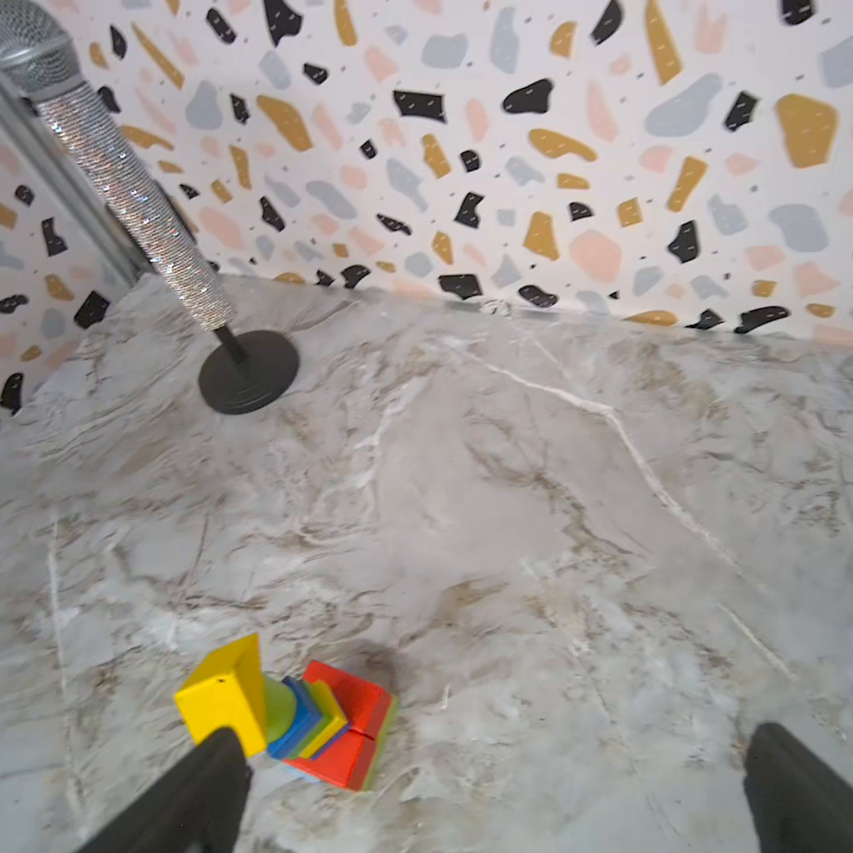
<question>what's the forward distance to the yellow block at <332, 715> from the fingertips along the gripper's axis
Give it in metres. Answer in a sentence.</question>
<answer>Only counting the approach direction, the yellow block at <332, 715> is forward of the fingertip plane by 0.160 metres.</answer>
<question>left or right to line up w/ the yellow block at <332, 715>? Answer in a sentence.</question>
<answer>From the hand's current position, the yellow block at <332, 715> is to the left.</answer>
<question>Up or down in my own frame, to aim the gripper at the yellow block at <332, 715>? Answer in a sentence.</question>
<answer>In the gripper frame, pointing straight at the yellow block at <332, 715> requires the gripper to move down.</answer>
